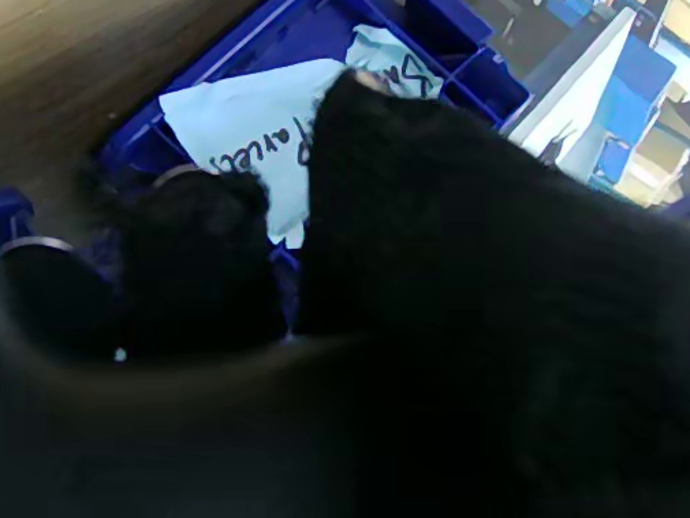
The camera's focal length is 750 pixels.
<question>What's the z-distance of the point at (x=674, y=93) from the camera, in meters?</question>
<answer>1.001</answer>
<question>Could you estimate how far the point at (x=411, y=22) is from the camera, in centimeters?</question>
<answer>41.9</answer>
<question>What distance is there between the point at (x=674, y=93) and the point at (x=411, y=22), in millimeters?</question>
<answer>711</answer>
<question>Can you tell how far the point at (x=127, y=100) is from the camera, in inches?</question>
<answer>14.2</answer>
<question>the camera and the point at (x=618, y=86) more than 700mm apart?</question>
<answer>yes</answer>
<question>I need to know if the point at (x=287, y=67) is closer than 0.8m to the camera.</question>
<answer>yes</answer>
